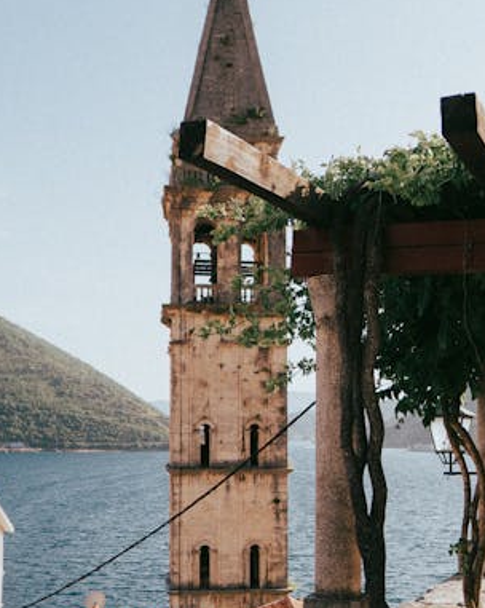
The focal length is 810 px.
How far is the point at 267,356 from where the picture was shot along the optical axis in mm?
26560

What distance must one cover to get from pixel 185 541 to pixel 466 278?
23.1 m

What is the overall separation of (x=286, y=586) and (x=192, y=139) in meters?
25.3

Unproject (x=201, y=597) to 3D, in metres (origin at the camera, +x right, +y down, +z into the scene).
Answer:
(-1.31, 9.45, 25.49)

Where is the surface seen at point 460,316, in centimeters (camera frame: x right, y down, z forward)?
(107, 6, 399)

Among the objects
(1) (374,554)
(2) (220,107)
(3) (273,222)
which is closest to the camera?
(1) (374,554)

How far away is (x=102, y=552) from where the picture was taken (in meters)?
72.3

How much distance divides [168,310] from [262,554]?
8.47 metres

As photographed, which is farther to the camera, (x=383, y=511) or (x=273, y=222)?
(x=273, y=222)

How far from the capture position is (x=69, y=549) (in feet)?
243

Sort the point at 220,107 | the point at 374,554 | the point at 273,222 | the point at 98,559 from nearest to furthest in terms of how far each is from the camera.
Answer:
the point at 374,554 < the point at 273,222 < the point at 220,107 < the point at 98,559

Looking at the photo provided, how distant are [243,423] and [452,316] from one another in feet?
74.6

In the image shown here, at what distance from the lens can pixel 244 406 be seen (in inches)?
1041

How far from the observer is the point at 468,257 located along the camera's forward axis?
3607mm

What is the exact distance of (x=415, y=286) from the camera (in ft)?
13.2

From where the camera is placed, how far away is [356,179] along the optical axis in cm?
387

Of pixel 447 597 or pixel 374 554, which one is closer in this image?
pixel 374 554

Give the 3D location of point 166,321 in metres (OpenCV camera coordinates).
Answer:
(-2.50, 0.59, 26.68)

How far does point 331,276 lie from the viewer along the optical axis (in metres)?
3.95

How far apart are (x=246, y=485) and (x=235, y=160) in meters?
23.8

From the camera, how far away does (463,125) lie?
107 inches

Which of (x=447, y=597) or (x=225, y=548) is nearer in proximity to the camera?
(x=447, y=597)

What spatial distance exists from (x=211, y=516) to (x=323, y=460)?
74.6 feet
